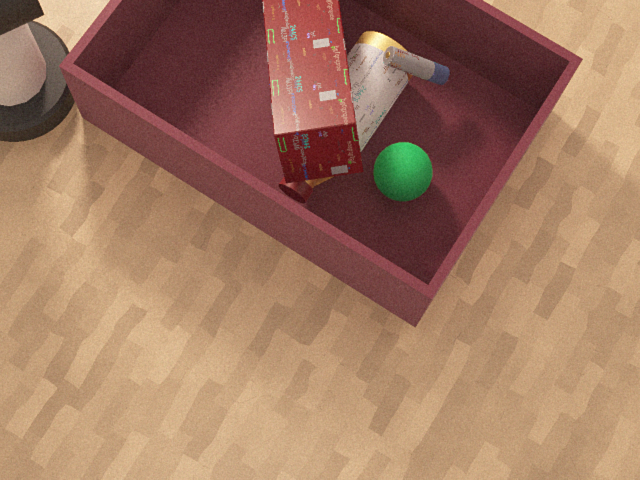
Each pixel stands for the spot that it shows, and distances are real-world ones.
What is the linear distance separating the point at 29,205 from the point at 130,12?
206 mm

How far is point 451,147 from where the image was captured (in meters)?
1.102

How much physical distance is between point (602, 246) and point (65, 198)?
1.685ft

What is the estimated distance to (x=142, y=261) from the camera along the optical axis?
106.5cm

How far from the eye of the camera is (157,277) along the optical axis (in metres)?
1.061

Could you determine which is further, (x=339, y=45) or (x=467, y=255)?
(x=467, y=255)

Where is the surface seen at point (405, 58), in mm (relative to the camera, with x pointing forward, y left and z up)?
(1044, -79, 167)

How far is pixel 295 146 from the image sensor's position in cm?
96.3

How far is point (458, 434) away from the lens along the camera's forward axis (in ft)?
3.380

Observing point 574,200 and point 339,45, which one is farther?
point 574,200

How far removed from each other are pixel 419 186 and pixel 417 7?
0.573ft

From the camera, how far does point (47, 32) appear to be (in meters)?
1.087

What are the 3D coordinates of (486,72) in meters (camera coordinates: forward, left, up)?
(1.111, -0.163, 0.164)

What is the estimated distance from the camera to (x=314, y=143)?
0.962 m

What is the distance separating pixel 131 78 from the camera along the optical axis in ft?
3.646

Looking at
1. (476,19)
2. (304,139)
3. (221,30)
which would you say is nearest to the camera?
(304,139)

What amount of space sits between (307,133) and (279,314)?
0.192 m
